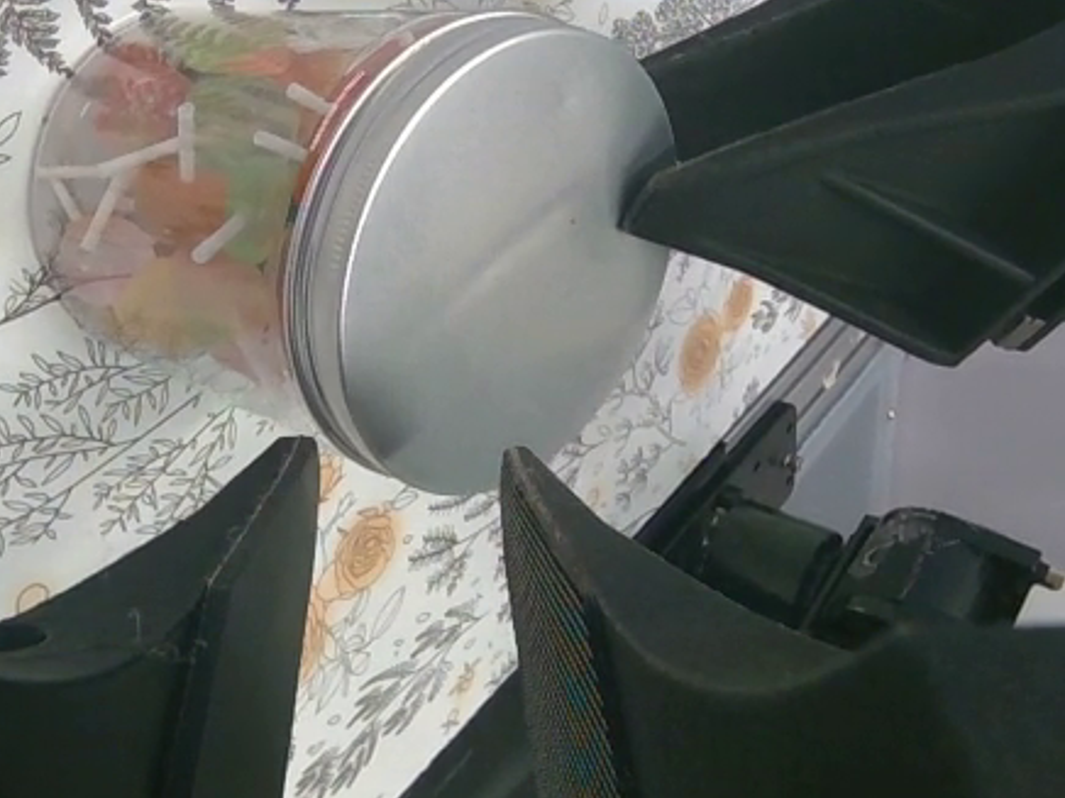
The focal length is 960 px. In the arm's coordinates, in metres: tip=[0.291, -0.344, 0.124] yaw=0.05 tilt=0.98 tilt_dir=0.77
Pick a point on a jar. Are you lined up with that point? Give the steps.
Jar: at (350, 211)
Where the gripper would land if lowered straight down: (363, 449)
Gap right in the picture ≈ -0.005 m
Gap up in the picture ≈ 0.039 m
Picture right, in the arm's axes = (cos(yaw), sin(yaw)) = (cos(0.05), sin(0.05)) = (0.999, 0.050)
Picture up, in the arm's axes = (-sin(yaw), cos(yaw)) = (-0.050, 0.999)
Move = gap right × picture right + gap up × picture up = -0.005 × (0.999, 0.050) + 0.039 × (-0.050, 0.999) = (-0.007, 0.039) m
Target = tip + move = (0.291, -0.344) + (-0.007, 0.039) = (0.284, -0.305) m
Length of the move = √((-0.007)² + 0.039²) = 0.040 m
Lined up (within 0.02 m)? 0.040 ≥ 0.02, so no
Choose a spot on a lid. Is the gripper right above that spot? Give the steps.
Lid: at (470, 296)
Where the gripper would land if lowered straight down: (363, 449)
Gap right in the picture ≈ 0.018 m
Gap up in the picture ≈ 0.023 m
Picture right, in the arm's axes = (cos(yaw), sin(yaw)) = (cos(0.05), sin(0.05)) = (0.999, 0.050)
Picture up, in the arm's axes = (-sin(yaw), cos(yaw)) = (-0.050, 0.999)
Move = gap right × picture right + gap up × picture up = 0.018 × (0.999, 0.050) + 0.023 × (-0.050, 0.999) = (0.017, 0.024) m
Target = tip + move = (0.291, -0.344) + (0.017, 0.024) = (0.308, -0.320) m
Length of the move = √(0.017² + 0.024²) = 0.029 m
Lined up (within 0.02 m)? 0.029 ≥ 0.02, so no
